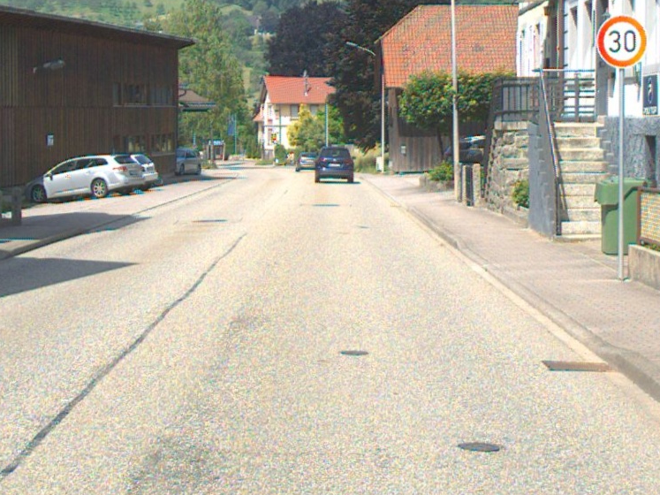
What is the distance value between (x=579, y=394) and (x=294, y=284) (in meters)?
7.37

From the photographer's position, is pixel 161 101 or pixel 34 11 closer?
pixel 34 11

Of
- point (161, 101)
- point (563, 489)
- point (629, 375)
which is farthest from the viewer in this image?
point (161, 101)

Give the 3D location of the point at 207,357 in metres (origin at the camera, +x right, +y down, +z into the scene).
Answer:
(-0.91, 0.77, 10.65)

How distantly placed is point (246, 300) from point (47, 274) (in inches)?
189

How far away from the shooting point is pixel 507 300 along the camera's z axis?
1508 cm

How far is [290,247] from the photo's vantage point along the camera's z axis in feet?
74.4

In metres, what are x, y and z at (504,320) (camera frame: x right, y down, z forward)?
(1.62, 0.64, 13.31)

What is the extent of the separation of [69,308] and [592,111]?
49.8 feet

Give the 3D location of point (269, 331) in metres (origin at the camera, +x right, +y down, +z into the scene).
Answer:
(-0.51, 0.68, 12.16)

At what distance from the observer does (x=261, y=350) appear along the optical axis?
36.4 ft

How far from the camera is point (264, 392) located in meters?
9.16

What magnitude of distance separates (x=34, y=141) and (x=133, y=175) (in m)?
7.70

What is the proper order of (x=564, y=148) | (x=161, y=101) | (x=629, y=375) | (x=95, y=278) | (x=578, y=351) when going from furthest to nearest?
1. (x=161, y=101)
2. (x=564, y=148)
3. (x=95, y=278)
4. (x=578, y=351)
5. (x=629, y=375)

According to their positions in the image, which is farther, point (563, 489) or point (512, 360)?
point (512, 360)

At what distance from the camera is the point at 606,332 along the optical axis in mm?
12160

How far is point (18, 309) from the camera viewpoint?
1406cm

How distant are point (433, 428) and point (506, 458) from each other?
2.76ft

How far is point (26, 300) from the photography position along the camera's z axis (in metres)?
15.1

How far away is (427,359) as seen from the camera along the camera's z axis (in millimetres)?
10811

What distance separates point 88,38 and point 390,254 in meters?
44.4

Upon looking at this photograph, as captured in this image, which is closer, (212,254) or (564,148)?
(212,254)

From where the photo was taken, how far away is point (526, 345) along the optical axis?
11621 millimetres
